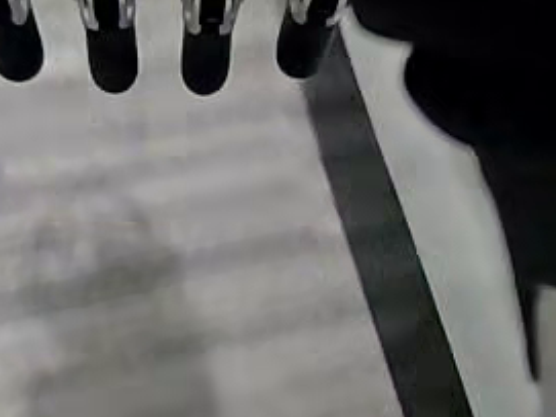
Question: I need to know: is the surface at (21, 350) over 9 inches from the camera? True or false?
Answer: True

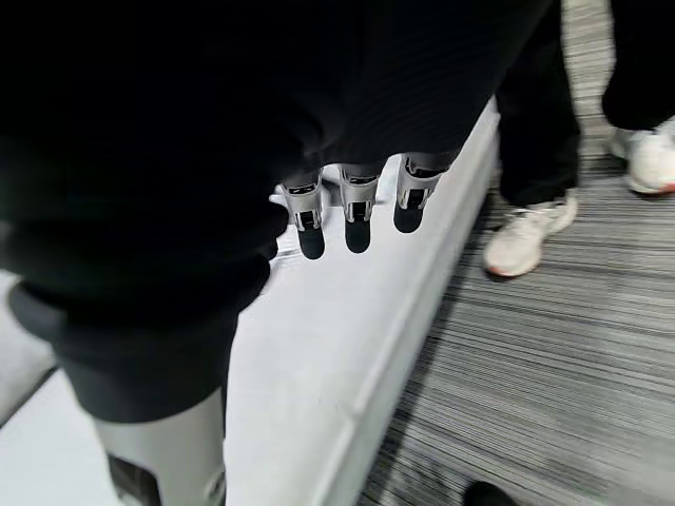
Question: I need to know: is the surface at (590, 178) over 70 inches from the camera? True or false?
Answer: False

